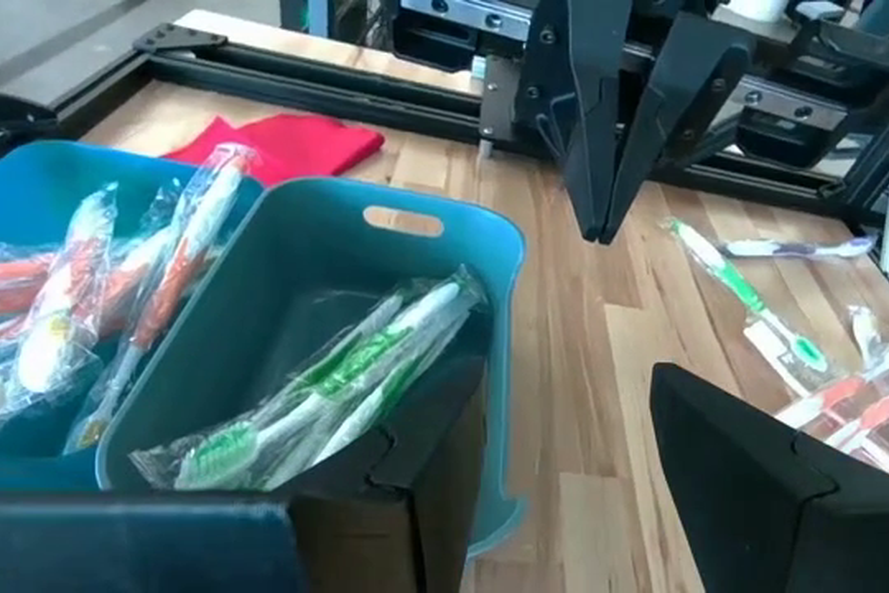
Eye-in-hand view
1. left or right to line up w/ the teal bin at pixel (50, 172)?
left
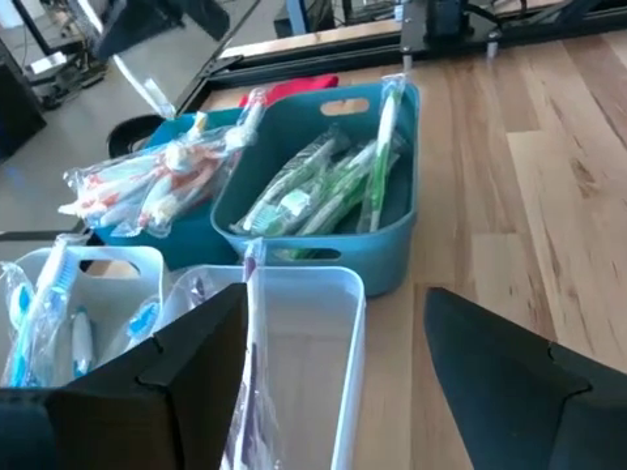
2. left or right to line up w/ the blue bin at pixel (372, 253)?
right
